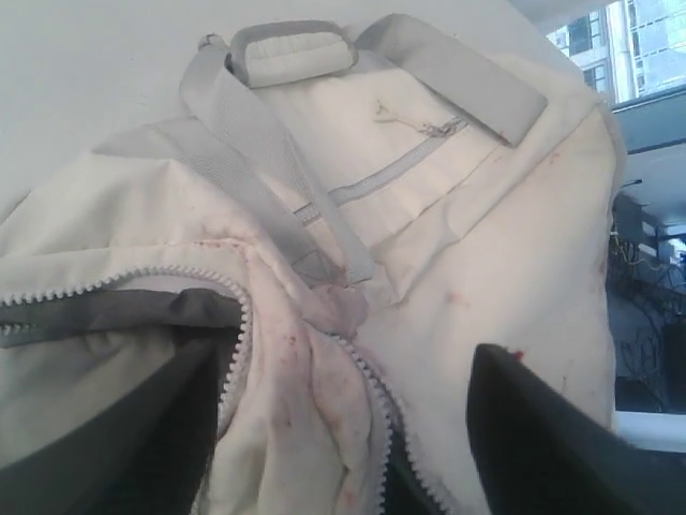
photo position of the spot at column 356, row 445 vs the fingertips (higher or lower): lower
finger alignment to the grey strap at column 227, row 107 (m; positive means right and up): -0.064, 0.035
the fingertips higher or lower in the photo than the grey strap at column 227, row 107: lower
